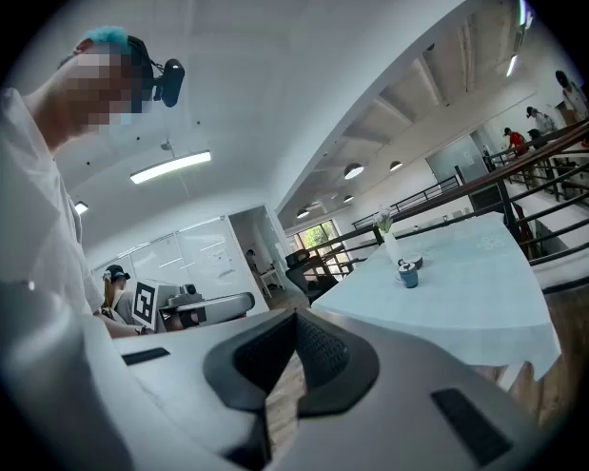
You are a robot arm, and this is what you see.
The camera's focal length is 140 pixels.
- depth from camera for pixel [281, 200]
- 119.2 in
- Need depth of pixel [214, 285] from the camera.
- 94.6 in
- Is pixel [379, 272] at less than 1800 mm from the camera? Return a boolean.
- True
